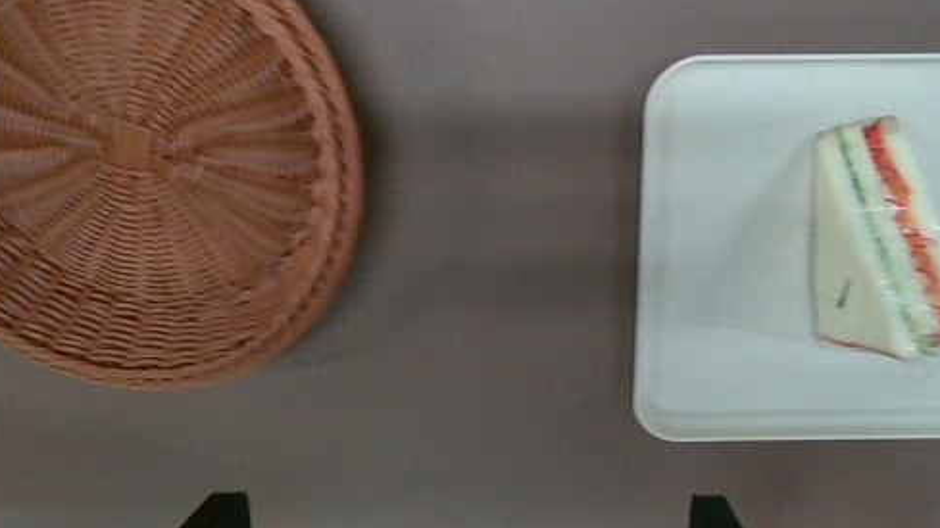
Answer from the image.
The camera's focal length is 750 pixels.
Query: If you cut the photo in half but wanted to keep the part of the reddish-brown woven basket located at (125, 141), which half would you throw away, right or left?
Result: Right.
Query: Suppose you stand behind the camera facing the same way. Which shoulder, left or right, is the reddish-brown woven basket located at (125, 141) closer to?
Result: Left.
